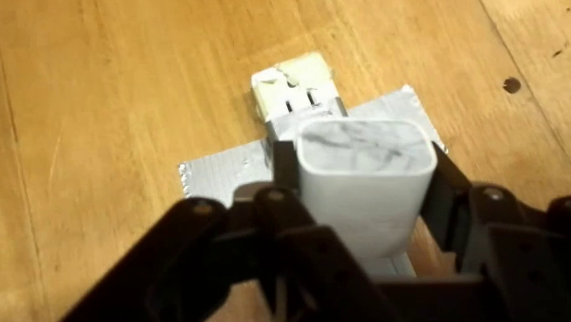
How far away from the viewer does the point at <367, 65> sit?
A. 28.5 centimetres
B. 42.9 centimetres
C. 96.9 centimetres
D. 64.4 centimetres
A. 28.5 centimetres
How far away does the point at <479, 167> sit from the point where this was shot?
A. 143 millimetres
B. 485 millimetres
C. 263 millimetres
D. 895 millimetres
C. 263 millimetres
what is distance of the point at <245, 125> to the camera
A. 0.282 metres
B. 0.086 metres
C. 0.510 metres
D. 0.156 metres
A. 0.282 metres
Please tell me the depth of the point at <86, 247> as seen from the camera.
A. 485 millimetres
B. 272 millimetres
B. 272 millimetres
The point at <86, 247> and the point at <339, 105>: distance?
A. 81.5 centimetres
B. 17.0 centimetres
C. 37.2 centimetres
B. 17.0 centimetres
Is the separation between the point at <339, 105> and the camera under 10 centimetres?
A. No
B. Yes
A. No
